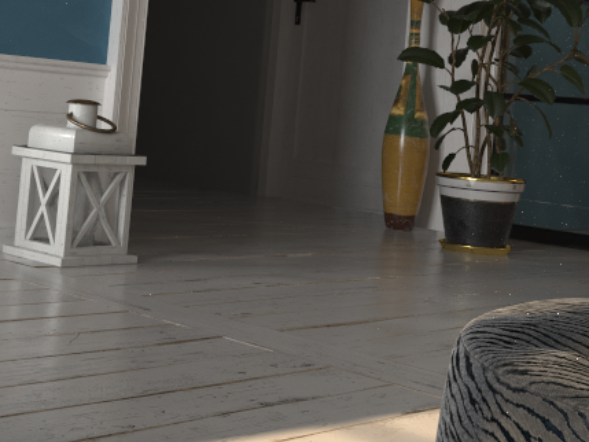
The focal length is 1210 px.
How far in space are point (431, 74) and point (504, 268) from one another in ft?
4.83

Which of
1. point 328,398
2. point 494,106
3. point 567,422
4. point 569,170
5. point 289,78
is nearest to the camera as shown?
point 567,422

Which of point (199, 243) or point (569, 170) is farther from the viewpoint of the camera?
point (569, 170)

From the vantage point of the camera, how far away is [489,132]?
4847 mm

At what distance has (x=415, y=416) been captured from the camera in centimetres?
215

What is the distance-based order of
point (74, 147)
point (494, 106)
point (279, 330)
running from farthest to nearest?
point (494, 106) → point (74, 147) → point (279, 330)

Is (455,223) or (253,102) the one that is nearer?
(455,223)

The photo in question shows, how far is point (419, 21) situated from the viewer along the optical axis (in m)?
5.41

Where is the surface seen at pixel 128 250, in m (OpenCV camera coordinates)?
(-0.54, 0.09, 3.99)

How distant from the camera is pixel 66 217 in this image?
352cm

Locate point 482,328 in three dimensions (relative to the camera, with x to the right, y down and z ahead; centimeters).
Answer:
(16, 9, 105)

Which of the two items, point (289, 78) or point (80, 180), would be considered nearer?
point (80, 180)

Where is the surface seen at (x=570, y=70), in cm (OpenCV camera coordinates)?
(109, -59, 475)

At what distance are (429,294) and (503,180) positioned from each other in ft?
4.08

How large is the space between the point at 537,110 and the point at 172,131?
101 inches

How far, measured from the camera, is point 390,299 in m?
3.45

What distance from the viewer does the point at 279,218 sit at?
5.54 meters

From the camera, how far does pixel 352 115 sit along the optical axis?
645 cm

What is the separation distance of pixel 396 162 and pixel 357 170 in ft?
3.34

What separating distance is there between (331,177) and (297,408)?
443 centimetres

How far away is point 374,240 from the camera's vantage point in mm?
4934

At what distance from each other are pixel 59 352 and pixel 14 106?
1497 mm

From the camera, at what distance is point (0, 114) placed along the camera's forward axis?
145 inches
